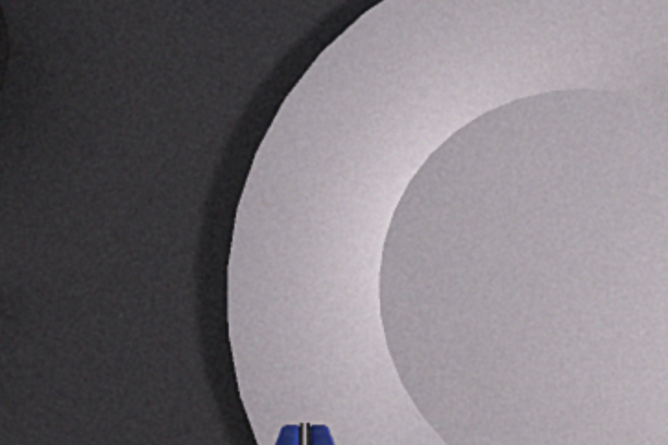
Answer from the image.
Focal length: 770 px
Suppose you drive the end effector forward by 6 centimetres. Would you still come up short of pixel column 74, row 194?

Yes

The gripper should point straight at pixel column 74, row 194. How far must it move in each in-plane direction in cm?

8.6 centimetres to the left, then 0.1 centimetres up

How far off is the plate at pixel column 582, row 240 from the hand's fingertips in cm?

13.8 centimetres

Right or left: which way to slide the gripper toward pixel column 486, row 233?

Right

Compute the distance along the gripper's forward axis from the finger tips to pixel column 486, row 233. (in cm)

10.7 centimetres

